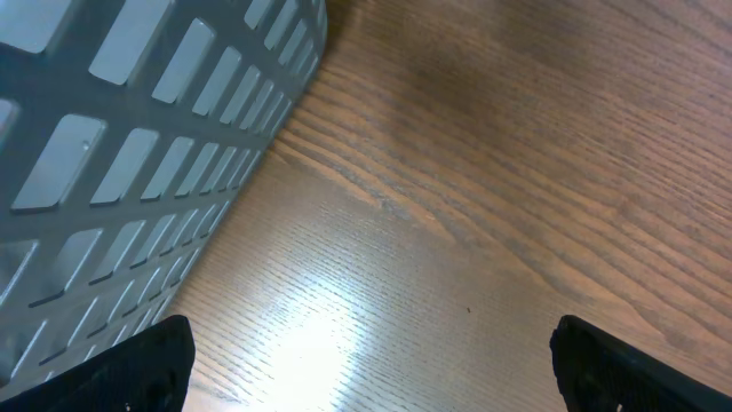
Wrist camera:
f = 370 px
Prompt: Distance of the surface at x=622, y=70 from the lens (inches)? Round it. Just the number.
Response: 10

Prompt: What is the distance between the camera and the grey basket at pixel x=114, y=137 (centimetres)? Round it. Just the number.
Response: 10

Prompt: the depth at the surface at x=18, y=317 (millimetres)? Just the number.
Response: 109

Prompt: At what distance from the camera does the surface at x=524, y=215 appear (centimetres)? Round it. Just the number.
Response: 27

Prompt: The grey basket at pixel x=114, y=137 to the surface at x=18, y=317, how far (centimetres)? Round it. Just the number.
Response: 6

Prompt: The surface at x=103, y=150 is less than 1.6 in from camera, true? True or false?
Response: false

